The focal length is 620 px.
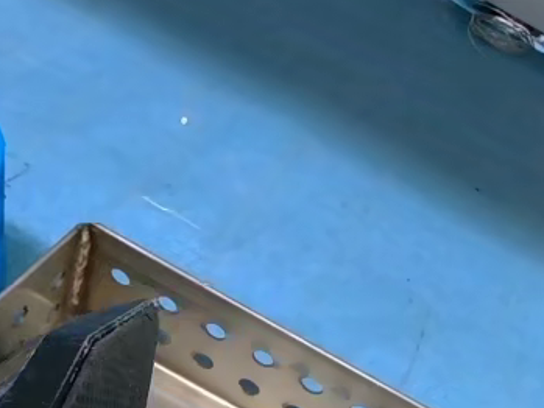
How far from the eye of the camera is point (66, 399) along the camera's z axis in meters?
0.066

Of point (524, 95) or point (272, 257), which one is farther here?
point (524, 95)

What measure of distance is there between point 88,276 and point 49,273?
0.019 meters

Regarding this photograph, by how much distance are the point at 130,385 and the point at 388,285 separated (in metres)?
0.158

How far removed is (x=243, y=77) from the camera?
30.2 centimetres

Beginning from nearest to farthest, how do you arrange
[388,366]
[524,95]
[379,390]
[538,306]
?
[379,390] < [388,366] < [538,306] < [524,95]

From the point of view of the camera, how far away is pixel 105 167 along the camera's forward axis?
0.744 ft

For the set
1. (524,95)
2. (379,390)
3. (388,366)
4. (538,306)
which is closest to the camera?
(379,390)

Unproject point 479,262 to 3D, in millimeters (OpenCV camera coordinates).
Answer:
(89, 25, 259)

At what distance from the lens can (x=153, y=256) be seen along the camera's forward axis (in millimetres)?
156

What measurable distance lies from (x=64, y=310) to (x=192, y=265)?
1.89 inches

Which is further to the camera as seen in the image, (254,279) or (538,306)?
(538,306)

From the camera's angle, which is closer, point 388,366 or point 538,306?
point 388,366

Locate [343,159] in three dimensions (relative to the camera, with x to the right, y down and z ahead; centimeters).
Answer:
(3.3, -1.9, 28.0)

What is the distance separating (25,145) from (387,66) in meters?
0.219

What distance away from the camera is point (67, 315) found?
0.174 m

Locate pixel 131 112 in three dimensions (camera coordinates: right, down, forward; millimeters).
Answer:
(-56, -36, 255)

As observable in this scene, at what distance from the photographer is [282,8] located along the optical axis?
0.371 metres

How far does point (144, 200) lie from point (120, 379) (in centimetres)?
14.4

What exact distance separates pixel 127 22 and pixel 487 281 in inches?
8.03

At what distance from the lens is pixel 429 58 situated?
39.4 centimetres

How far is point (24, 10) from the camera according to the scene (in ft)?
0.927

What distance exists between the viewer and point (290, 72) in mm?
321
